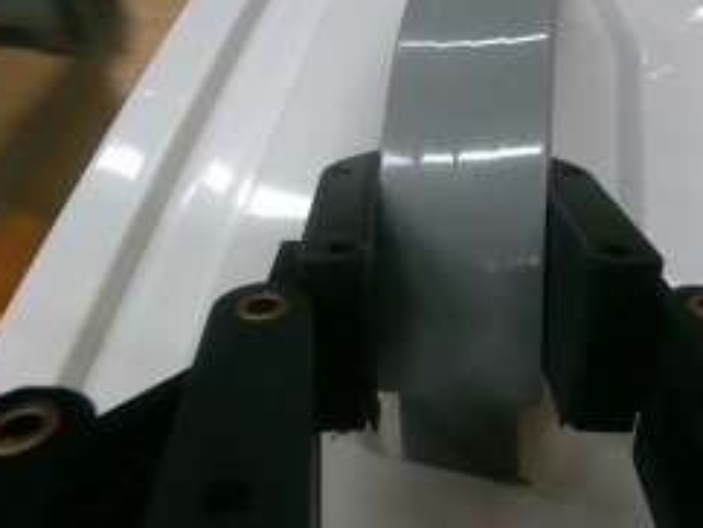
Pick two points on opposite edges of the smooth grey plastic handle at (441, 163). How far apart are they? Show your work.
Physical size ~ 2.4 cm
Edges: (384, 160), (546, 170)
Size in the image = sqrt((546 - 384)**2 + (170 - 160)**2) = 162 px
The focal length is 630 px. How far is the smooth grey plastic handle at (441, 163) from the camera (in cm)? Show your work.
Depth = focal length * physical size / size in the image = 630 * 2.4 / 162 = 9.3 cm
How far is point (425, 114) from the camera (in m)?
0.100
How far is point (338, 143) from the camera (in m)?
0.174
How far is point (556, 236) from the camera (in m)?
0.087
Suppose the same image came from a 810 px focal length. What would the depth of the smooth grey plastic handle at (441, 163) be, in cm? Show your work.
Depth = focal length * physical size / size in the image = 810 * 2.4 / 162 = 12.0 cm
